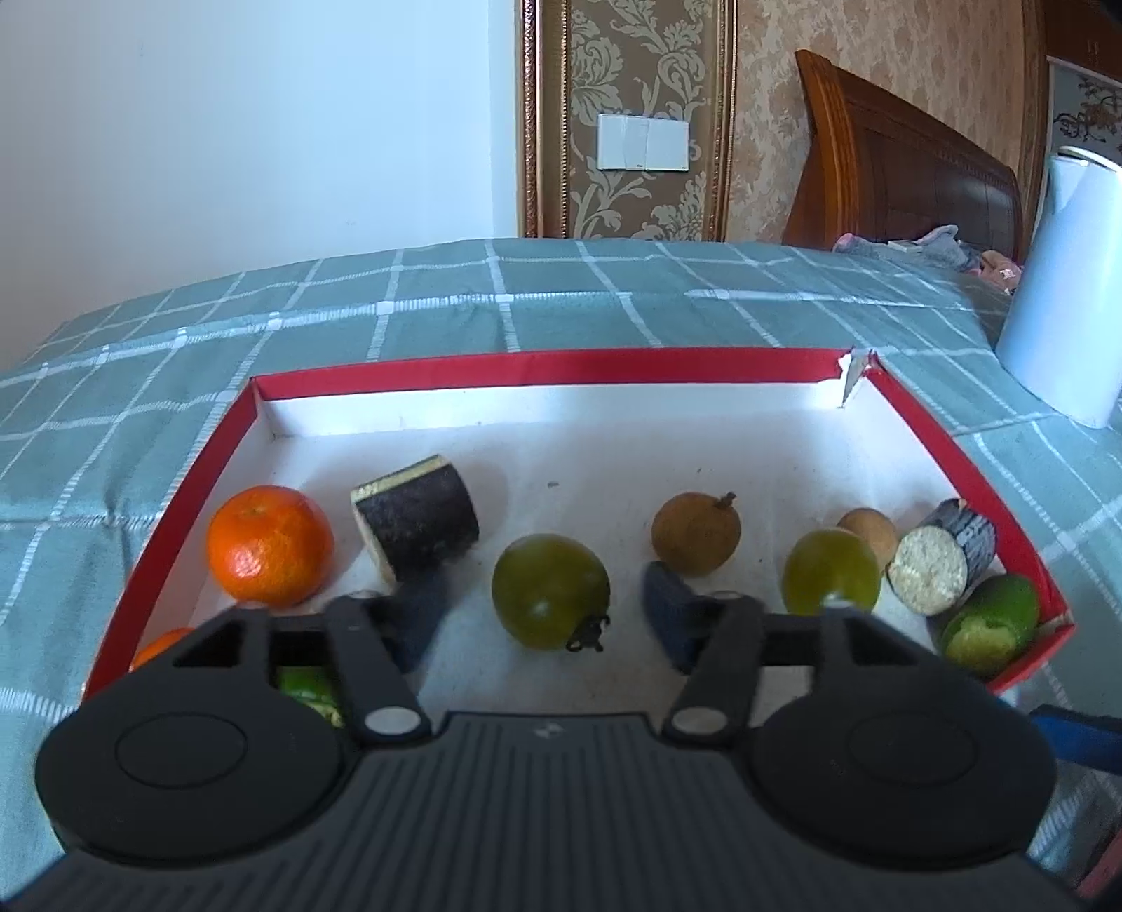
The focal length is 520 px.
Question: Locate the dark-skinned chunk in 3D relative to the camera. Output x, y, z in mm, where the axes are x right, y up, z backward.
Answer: [-38, -23, -150]

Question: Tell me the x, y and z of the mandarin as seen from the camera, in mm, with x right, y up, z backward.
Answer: [-86, -31, -145]

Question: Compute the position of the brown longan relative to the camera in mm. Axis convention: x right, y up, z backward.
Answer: [48, -29, -164]

